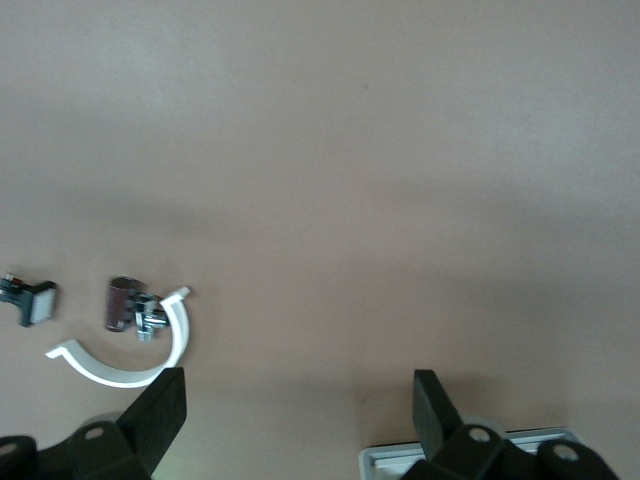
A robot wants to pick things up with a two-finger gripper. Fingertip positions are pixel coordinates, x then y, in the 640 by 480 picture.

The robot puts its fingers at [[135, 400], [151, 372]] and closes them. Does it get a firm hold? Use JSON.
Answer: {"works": false, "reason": "off_balance"}

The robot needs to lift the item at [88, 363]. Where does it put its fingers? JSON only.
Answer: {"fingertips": [[87, 379], [100, 348]]}

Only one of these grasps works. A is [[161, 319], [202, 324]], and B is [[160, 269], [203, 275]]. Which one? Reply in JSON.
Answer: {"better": "A", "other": "misses"}

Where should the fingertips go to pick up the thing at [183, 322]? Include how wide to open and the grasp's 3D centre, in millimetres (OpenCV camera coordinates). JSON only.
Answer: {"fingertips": [[168, 321], [196, 325]], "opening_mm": 34, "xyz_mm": [-173, 97, 476]}

